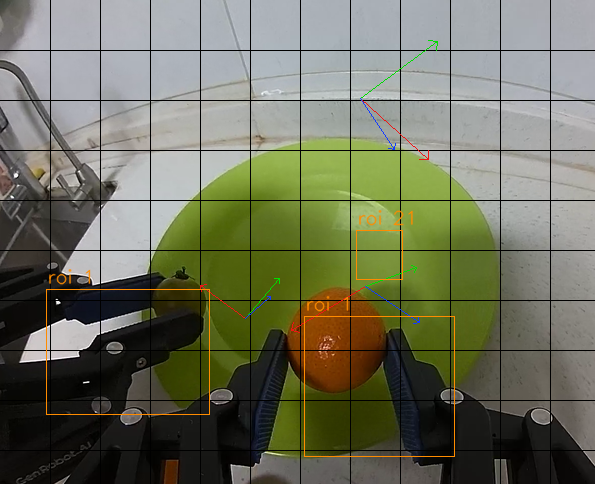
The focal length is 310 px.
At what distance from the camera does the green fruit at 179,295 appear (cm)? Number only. 14.3
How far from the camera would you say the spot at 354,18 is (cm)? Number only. 19.3
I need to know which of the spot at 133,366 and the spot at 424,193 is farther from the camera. spot at 424,193
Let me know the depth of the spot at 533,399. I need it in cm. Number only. 10.9
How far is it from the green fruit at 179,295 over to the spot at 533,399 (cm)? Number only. 18.7
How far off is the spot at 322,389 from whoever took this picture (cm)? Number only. 10.6
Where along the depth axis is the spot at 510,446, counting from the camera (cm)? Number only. 5.3
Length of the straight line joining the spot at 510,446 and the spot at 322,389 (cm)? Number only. 6.9
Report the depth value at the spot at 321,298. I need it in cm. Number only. 11.5
